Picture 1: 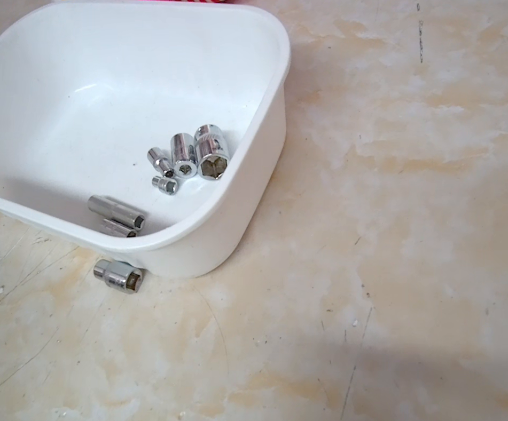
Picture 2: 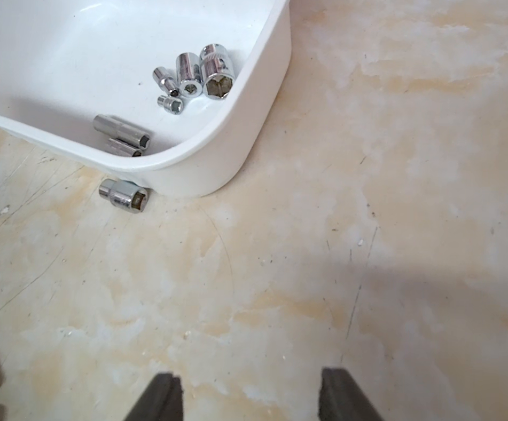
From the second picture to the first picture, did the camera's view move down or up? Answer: up
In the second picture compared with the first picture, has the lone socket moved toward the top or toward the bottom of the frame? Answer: toward the top
